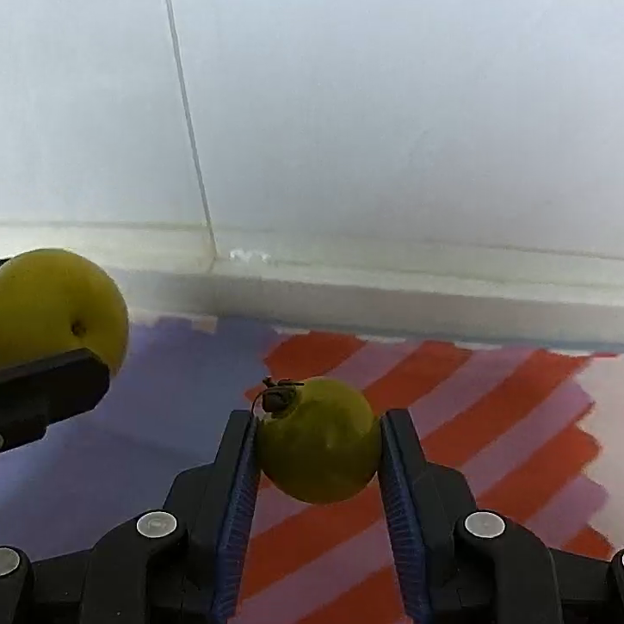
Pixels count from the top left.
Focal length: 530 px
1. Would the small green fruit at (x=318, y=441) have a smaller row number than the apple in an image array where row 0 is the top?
No.
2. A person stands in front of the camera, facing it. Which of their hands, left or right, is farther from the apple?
Left.
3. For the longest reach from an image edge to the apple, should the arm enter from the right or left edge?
Right.
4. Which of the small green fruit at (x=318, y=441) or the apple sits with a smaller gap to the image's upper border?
The apple.
